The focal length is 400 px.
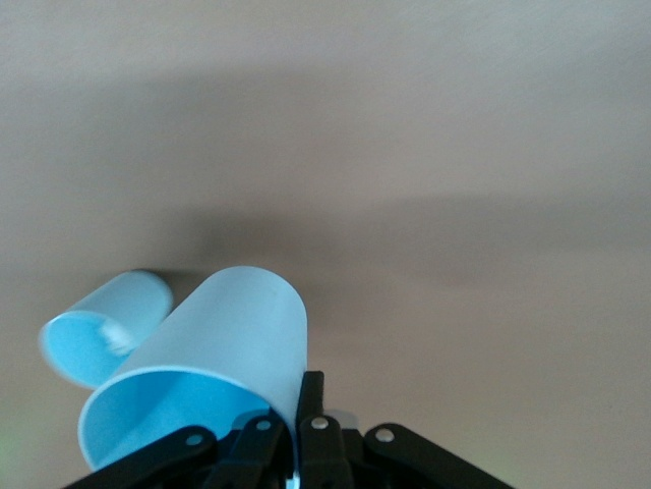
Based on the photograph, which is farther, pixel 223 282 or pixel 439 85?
pixel 439 85

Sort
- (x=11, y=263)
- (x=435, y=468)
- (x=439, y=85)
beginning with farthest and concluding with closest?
(x=11, y=263), (x=439, y=85), (x=435, y=468)

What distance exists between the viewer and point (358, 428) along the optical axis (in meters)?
0.440

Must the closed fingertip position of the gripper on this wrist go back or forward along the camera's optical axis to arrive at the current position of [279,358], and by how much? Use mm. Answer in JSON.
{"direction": "back", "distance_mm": 22}

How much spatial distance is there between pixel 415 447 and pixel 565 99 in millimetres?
268

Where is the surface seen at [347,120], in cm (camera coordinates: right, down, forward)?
(1.4, -9.3, 29.2)

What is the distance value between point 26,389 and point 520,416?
0.557 m

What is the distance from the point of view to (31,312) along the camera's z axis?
1.332 feet

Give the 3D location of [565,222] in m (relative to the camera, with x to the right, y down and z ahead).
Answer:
(0.189, -0.019, 0.311)

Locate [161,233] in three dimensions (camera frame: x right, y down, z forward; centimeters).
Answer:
(-14.9, -1.1, 35.1)

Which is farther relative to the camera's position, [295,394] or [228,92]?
[228,92]

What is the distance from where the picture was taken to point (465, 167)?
29.8 centimetres

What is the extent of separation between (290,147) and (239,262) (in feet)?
0.380

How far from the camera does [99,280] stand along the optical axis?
0.380 m

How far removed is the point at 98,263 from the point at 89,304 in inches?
2.82

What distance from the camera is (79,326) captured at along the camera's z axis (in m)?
0.322

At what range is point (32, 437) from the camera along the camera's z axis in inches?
19.59

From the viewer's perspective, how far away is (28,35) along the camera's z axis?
28.7cm

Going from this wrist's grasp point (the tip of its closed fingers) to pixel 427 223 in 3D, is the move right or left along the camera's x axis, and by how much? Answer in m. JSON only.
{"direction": "right", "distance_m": 0.092}

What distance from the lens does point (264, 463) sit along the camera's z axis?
95mm

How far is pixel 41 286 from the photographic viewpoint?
1.280 feet

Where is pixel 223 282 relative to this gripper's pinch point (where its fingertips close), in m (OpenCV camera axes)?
(-0.037, -0.043, 0.016)

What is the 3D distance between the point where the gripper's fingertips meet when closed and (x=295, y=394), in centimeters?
2.6

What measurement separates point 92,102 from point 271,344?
27.3 centimetres

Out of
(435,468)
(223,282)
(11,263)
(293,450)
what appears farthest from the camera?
(11,263)

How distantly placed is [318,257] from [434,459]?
0.833ft
